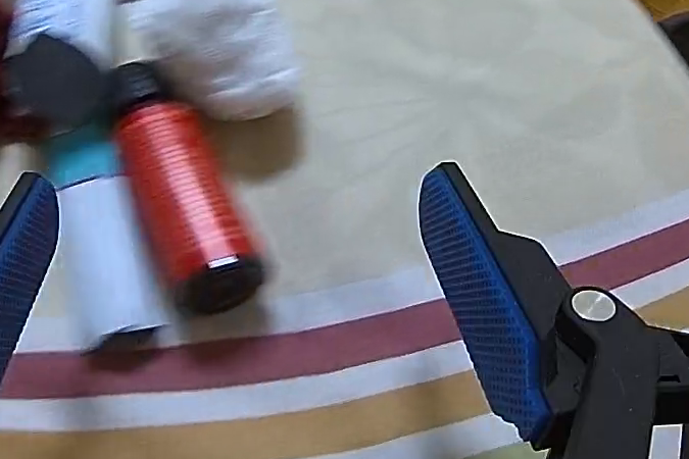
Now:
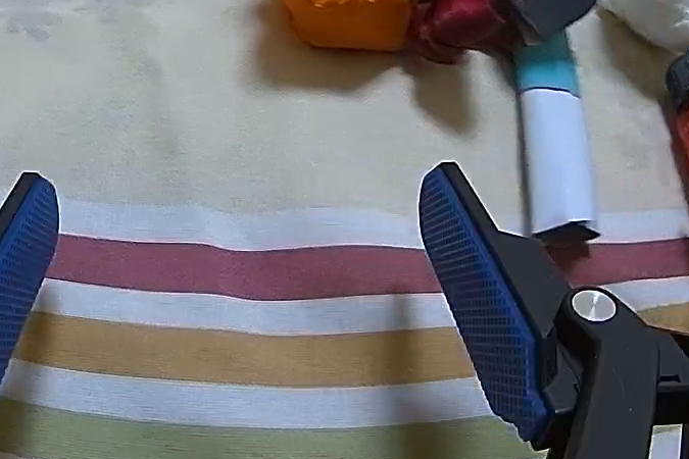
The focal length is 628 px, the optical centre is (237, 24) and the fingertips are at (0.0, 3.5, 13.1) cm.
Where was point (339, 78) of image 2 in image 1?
out of view
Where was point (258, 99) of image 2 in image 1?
out of view
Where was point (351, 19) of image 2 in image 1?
out of view
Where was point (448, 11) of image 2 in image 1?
out of view
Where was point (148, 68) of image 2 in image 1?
out of view
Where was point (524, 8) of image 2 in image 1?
[24, 101]
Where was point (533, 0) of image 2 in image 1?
[30, 91]
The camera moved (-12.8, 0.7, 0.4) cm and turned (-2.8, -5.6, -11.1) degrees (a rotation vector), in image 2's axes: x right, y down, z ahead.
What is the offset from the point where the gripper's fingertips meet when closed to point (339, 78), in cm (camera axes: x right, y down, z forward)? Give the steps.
In image 1: out of view, so can't triangulate
Depth by eye ≈ 17.0 cm
Right of the camera = (x − centre x) × depth ÷ focal length = (339 − 237) × 17.0 ÷ 628 = 2.8 cm
Down from the camera = (y − centre y) × depth ÷ focal length = (78 − 24) × 17.0 ÷ 628 = 1.5 cm
From the fingertips = (right, down, depth) − fingertips = (2.8, 1.5, 17.0) − (0.0, 3.5, 13.1) = (2.8, -2.0, 3.9) cm
Would closing now pinch that exact spot? no
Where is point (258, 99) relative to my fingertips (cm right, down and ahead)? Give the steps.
In image 1: out of view, so can't triangulate
Depth by eye ≈ 16.3 cm
Right of the camera = (x − centre x) × depth ÷ focal length = (258 − 237) × 16.3 ÷ 628 = 0.5 cm
Down from the camera = (y − centre y) × depth ÷ focal length = (99 − 24) × 16.3 ÷ 628 = 1.9 cm
From the fingertips = (right, down, depth) − fingertips = (0.5, 1.9, 16.3) − (0.0, 3.5, 13.1) = (0.5, -1.6, 3.2) cm
Would closing now pinch that exact spot? no
